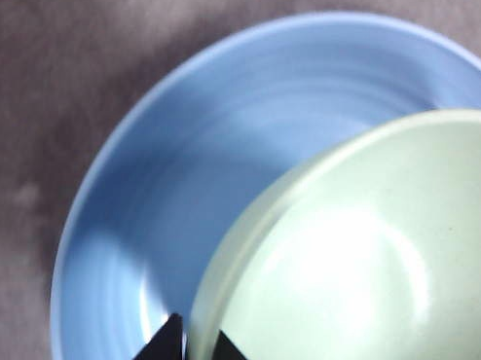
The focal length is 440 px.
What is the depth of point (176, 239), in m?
0.170
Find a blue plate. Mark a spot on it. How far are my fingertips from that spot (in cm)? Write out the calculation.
Where the fingertips would meet: at (194, 326), depth ≈ 12.3 cm
Blue plate: at (290, 88), depth ≈ 16.9 cm
Forward = object depth − fingertip depth = 16.9 − 12.3 = 4.6 cm
Right of the fingertips ≈ 3.7 cm
Down from the fingertips ≈ -8.0 cm
Straight-line distance = √(forward² + right² + down²) = √(4.6² + 3.7² + (-8.0)²) = 9.9 cm
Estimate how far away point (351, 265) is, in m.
0.162
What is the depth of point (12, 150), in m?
0.165
